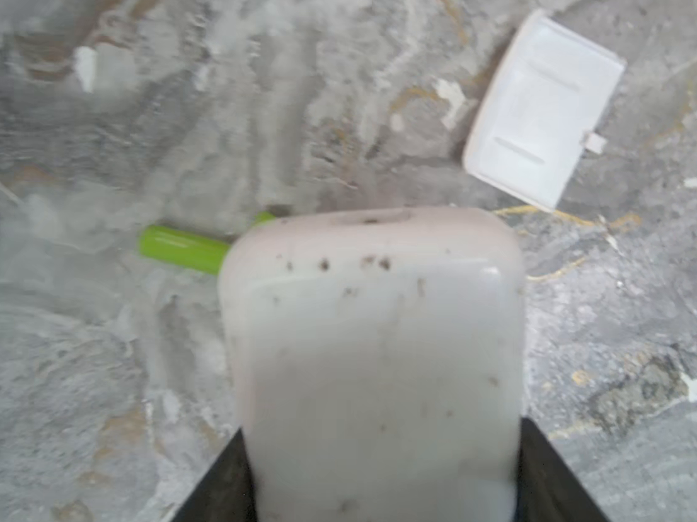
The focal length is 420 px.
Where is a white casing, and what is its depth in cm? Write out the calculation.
Pixel: (374, 303)
Edges: (234, 388), (522, 388)
Span in the image = 522 - 234 = 288 px
Real span ≈ 5.1 cm
Distance from the camera = focal length · real span / span in the image = 420 · 5.1 / 288 = 7.4 cm
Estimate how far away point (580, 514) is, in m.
0.07
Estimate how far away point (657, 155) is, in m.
0.13
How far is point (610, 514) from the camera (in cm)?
15.3
